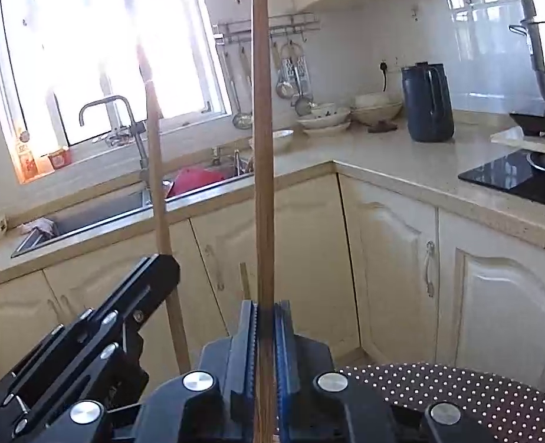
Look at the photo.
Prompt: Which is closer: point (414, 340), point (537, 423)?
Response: point (537, 423)

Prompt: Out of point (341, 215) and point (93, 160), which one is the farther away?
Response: point (93, 160)

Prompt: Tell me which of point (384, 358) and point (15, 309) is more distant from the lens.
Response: point (384, 358)

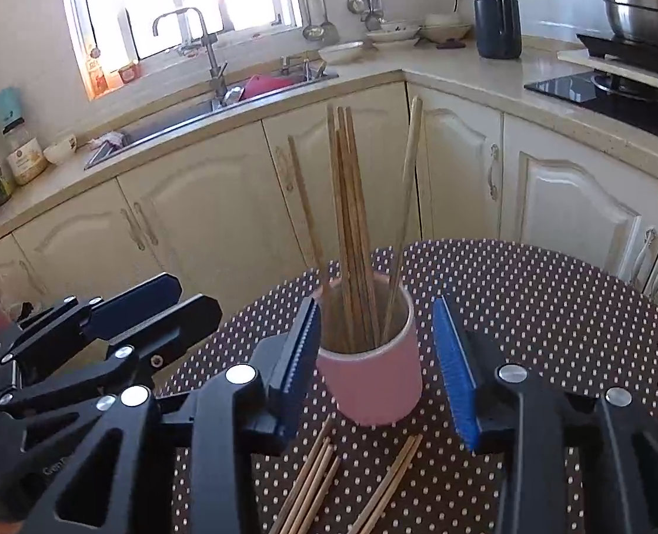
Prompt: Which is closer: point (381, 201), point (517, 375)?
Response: point (517, 375)

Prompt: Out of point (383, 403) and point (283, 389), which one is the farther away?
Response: point (383, 403)

